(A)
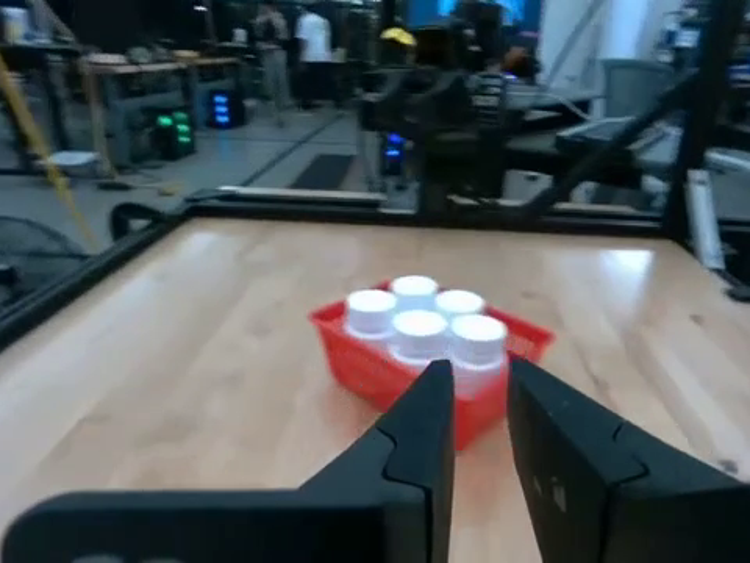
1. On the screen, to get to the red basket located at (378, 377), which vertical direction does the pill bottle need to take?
down
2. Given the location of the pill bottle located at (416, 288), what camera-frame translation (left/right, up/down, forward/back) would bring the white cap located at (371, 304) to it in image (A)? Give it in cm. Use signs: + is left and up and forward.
[-3.2, +1.1, +2.2]
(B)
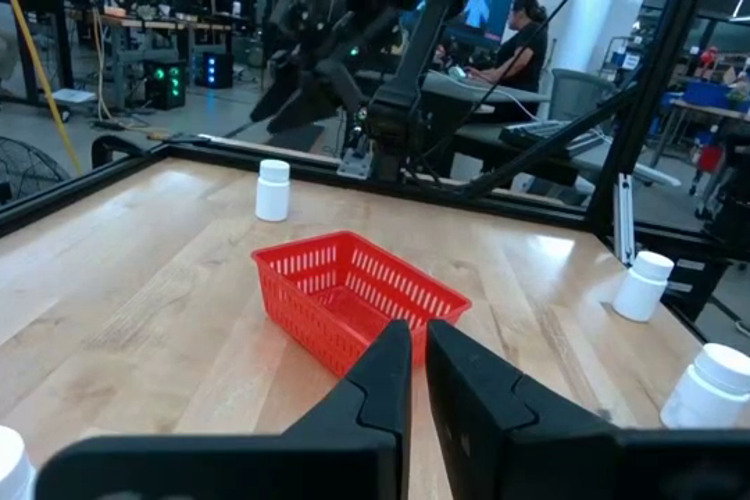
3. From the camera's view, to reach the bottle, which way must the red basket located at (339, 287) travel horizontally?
right
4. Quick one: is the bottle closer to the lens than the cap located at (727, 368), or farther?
farther
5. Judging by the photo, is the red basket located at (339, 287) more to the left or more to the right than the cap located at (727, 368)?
left
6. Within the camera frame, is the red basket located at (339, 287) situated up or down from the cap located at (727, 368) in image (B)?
up
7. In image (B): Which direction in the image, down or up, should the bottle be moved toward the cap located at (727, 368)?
down
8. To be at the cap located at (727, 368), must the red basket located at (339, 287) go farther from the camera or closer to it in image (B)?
closer
